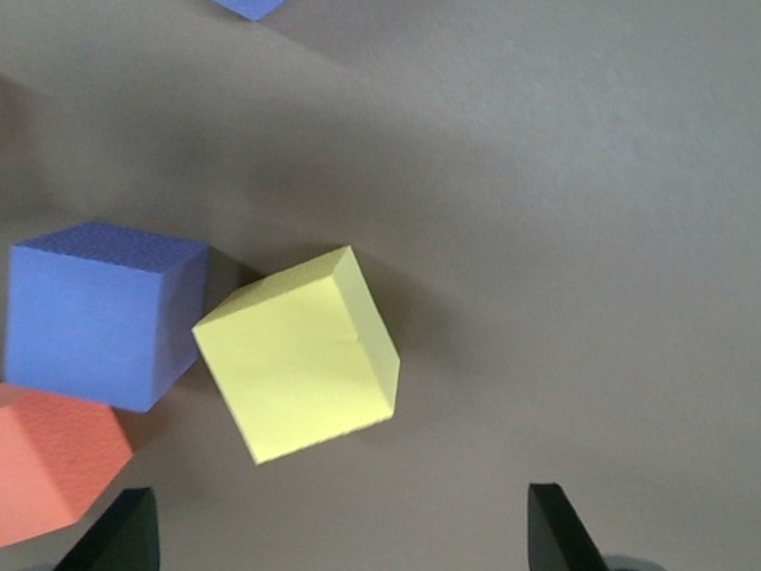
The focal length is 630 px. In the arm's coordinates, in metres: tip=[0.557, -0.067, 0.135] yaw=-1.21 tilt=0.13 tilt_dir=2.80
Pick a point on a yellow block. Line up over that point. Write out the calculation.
Yellow block: pixel (300, 355)
Going straight down, the gripper lands at: (371, 377)
Gap right in the image ≈ -0.027 m
Gap up in the image ≈ 0.009 m
Image right, in the arm's axes = (cos(yaw), sin(yaw)) = (cos(-1.21), sin(-1.21)) = (0.353, -0.936)
Image up, in the arm's axes = (-sin(yaw), cos(yaw)) = (0.936, 0.353)
Move = gap right · image right + gap up · image up = -0.027 · (0.353, -0.936) + 0.009 · (0.936, 0.353) = (-0.001, 0.028) m
Target = tip + move = (0.557, -0.067) + (-0.001, 0.028) = (0.556, -0.039) m
Distance to move = √((-0.001)² + 0.028²) = 0.028 m
Lined up before the move (within 0.02 m)? 0.028 ≥ 0.02, so no
